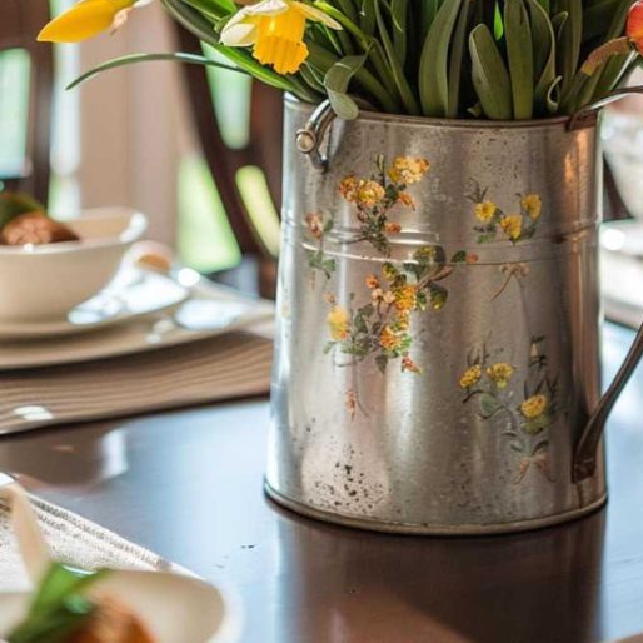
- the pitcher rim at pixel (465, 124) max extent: 0.16 metres
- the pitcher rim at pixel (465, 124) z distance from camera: 1.35 metres
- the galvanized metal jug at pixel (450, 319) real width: 0.22 metres
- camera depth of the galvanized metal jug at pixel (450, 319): 1.36 metres
